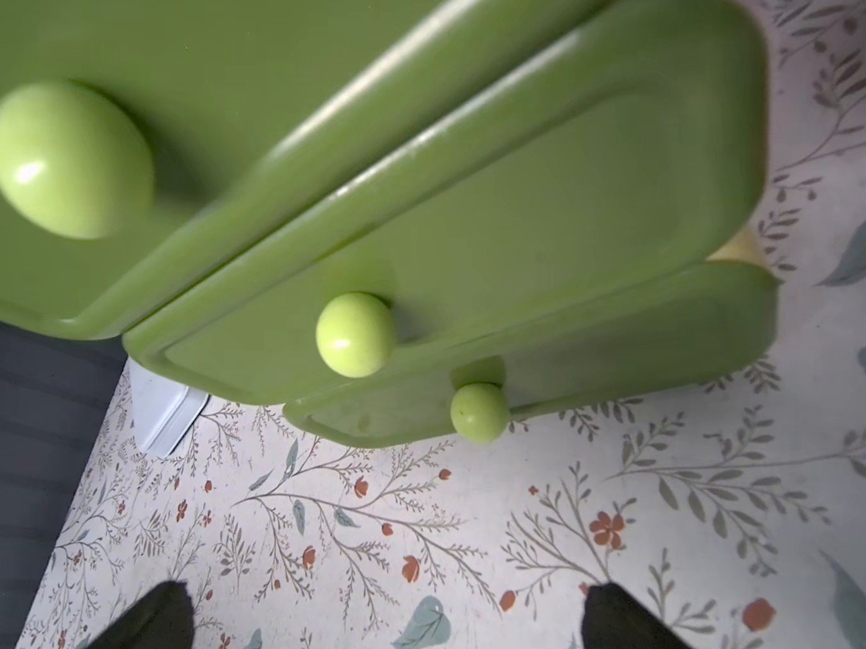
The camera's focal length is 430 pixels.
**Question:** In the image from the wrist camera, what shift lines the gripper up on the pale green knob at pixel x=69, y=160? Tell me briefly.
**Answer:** Just 53 millimeters to the left and 83 millimeters up.

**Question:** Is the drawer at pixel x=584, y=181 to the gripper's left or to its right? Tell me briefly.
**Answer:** My answer: right.

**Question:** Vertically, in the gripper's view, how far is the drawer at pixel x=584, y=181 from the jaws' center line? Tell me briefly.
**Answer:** Estimate: 78 millimeters up.

